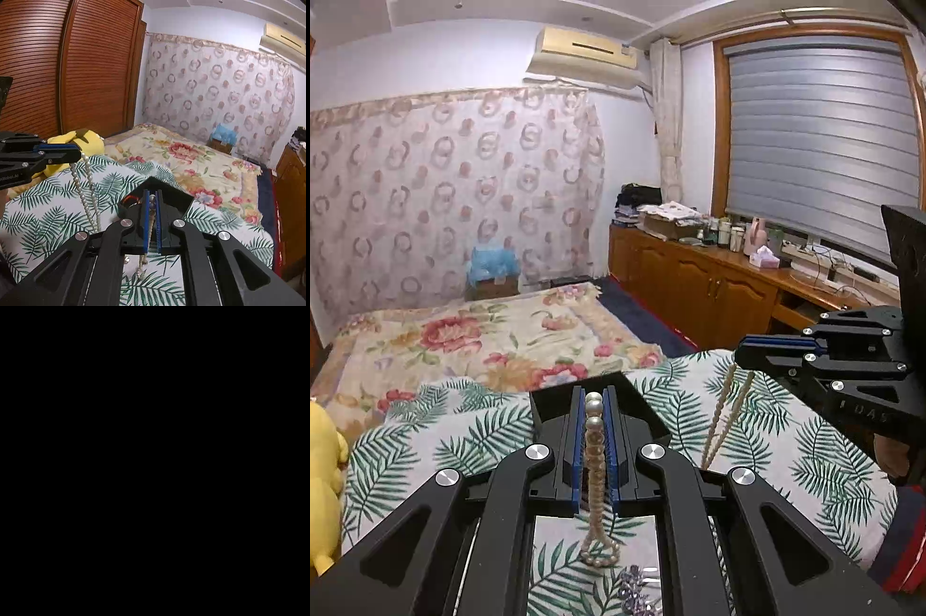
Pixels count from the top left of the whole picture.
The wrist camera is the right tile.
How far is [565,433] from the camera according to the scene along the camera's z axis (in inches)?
3.48

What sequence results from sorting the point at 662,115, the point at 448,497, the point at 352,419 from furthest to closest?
the point at 662,115 > the point at 352,419 > the point at 448,497

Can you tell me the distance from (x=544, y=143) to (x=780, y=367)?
7.225 feet

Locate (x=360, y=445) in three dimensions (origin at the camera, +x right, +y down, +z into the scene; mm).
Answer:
(-348, 185, 246)

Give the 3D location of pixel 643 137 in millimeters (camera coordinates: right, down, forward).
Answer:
(244, -1473, 2221)

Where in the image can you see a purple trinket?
(638, 593)

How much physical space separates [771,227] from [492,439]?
6.251ft

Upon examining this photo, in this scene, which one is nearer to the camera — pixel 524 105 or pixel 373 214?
pixel 373 214

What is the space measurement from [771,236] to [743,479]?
71.78 inches

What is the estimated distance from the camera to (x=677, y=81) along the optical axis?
5.932 ft

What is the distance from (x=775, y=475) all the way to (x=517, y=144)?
2217 millimetres

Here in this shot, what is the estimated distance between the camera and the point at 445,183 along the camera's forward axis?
159.8 cm

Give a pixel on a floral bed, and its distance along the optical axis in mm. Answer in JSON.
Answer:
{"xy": [481, 336], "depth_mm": 1066}

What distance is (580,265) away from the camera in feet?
7.68

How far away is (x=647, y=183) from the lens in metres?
2.37

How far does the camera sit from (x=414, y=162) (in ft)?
4.62

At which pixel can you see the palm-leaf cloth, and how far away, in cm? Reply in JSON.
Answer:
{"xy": [443, 441], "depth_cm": 29.7}

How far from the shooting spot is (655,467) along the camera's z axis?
72mm

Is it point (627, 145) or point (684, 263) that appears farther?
point (627, 145)

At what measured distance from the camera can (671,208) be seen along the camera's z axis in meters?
1.96

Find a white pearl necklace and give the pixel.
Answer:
(595, 455)

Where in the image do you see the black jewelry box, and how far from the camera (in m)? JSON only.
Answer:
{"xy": [548, 403], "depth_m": 0.348}
